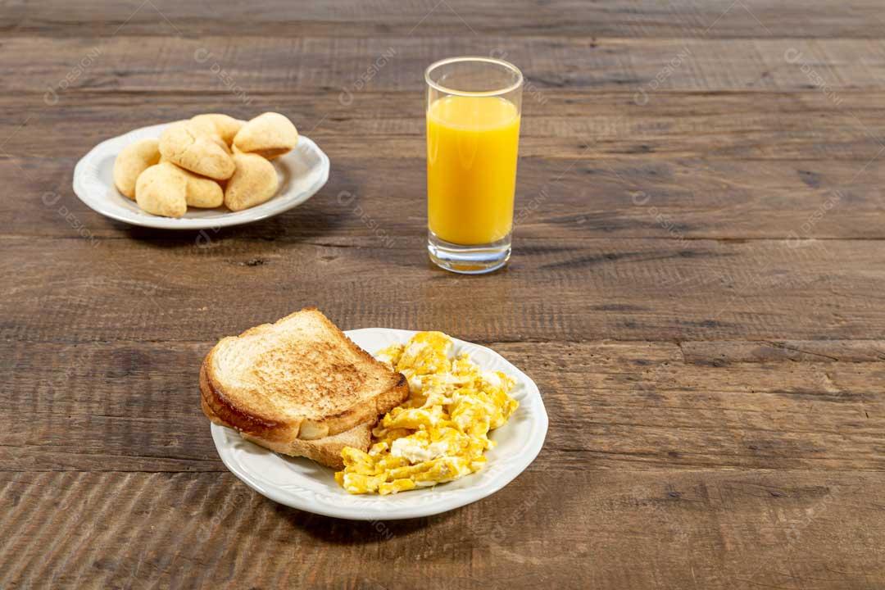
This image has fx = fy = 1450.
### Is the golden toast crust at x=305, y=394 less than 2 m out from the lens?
Yes

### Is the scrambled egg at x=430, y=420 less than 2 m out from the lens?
Yes

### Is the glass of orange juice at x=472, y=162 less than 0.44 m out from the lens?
No

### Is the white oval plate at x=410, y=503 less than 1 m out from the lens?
Yes

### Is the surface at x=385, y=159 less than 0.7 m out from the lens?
No

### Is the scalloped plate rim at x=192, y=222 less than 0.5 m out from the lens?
No

